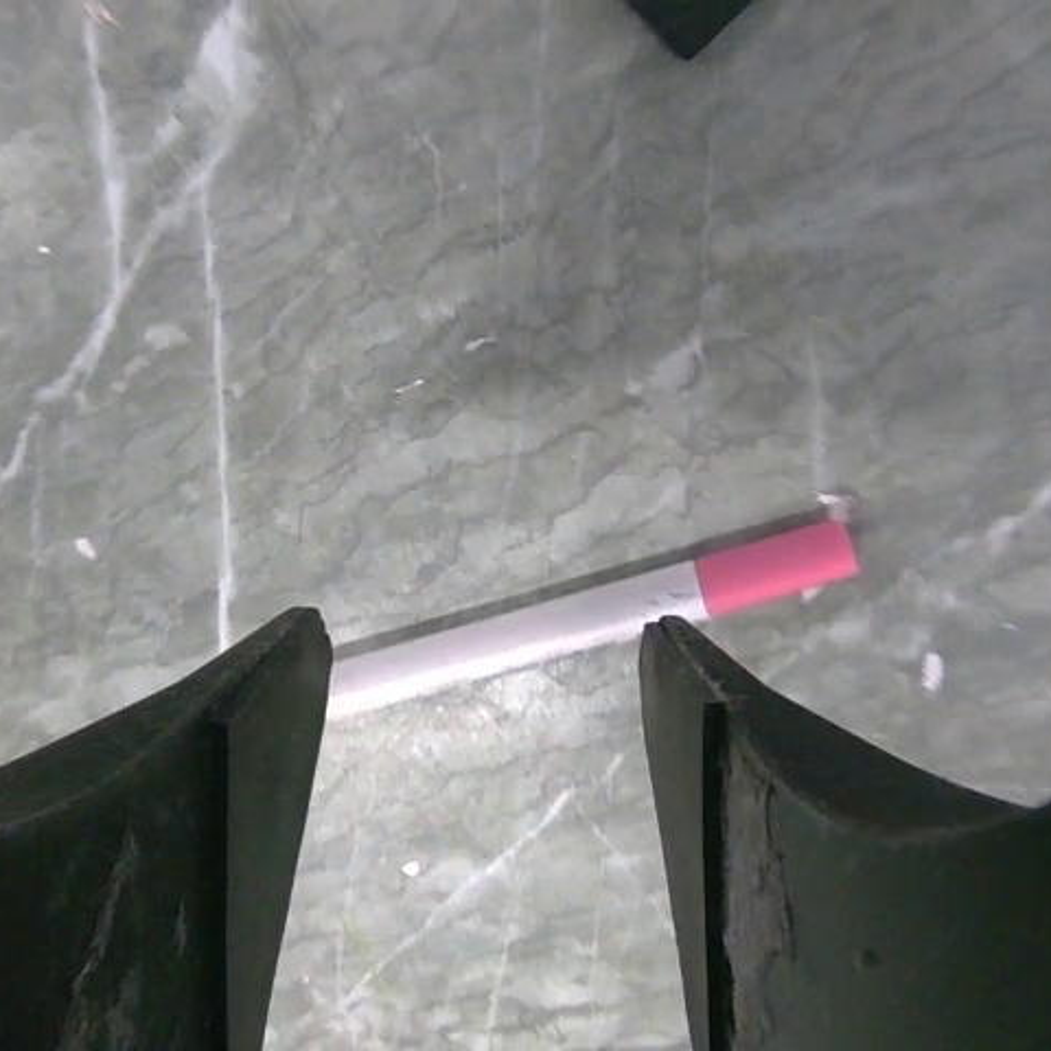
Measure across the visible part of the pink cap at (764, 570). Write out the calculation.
Physical size: about 3.1 cm
Edges: (701, 589), (853, 544)
Size in the image = sqrt((853 - 701)^2 + (589 - 544)^2) = 159 px
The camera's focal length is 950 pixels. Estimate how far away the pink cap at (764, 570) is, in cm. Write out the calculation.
Distance = focal length * physical size / size in the image = 950 * 3.1 / 159 = 18.5 cm
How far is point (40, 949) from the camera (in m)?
0.063
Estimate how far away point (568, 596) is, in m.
0.201
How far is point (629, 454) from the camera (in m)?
0.193
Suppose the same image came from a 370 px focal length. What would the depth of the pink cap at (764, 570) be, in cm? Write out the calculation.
Distance = focal length * physical size / size in the image = 370 * 3.1 / 159 = 7.2 cm
